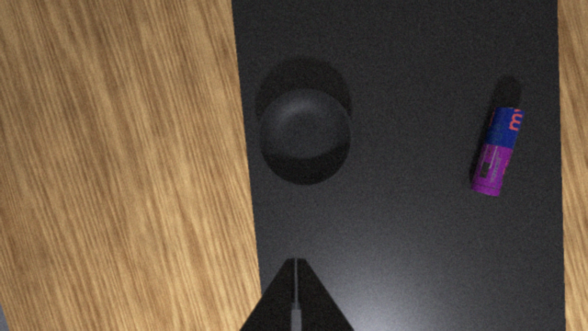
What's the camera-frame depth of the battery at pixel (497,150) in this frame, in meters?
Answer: 0.250
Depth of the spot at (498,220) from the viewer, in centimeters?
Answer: 27.4
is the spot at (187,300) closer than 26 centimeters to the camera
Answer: No.
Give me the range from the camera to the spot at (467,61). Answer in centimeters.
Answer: 26.7
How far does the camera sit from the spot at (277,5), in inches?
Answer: 11.6
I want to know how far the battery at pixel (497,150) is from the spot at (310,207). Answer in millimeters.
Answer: 164
